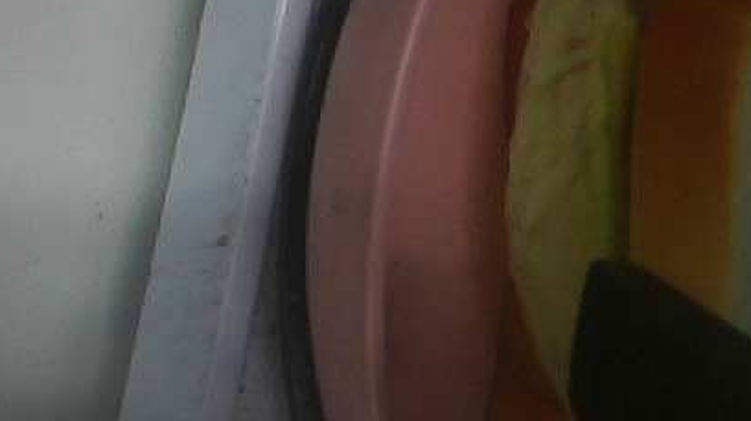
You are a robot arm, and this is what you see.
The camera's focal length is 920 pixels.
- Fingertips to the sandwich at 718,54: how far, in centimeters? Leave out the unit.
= 9.4
